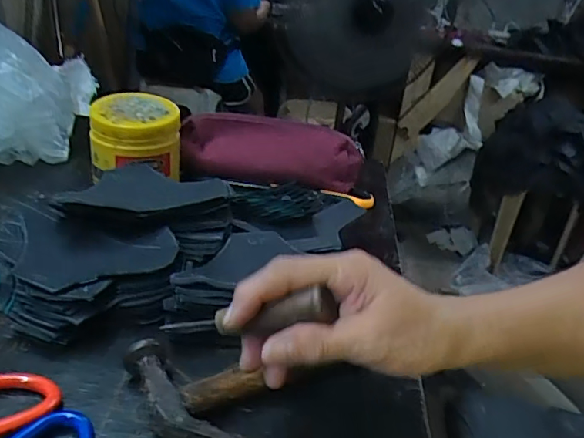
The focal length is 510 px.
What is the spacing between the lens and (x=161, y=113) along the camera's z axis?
57.4 cm

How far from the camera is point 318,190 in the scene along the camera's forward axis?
2.034ft

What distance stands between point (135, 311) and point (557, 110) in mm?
1579

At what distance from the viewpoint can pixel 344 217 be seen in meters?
0.508

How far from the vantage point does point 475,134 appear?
1.856 meters

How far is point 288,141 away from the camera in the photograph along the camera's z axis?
617 mm

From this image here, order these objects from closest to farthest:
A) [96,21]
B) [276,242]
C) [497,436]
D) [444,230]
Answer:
[276,242], [497,436], [444,230], [96,21]

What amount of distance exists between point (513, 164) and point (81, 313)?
174.9 cm

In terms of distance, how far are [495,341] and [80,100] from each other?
3.165ft

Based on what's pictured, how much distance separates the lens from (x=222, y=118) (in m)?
0.644

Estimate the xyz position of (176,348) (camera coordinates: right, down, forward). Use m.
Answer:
(-0.084, 0.095, 0.373)

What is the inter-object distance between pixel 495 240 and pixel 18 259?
159.7 centimetres

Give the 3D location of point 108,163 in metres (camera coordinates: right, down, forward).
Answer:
(-0.202, -0.060, 0.560)

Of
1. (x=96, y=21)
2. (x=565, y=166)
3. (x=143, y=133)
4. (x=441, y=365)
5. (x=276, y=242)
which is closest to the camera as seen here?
(x=441, y=365)

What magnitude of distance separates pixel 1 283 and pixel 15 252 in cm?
4.8

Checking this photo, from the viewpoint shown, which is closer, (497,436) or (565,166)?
(497,436)

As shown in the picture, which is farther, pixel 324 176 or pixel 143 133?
pixel 324 176

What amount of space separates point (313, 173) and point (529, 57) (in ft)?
4.492

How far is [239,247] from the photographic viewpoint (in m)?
0.443

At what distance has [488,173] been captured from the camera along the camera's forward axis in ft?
6.025

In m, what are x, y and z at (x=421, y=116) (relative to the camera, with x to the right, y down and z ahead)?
(0.468, -0.373, 1.854)

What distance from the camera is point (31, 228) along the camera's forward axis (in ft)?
1.391

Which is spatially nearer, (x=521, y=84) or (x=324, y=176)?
(x=324, y=176)
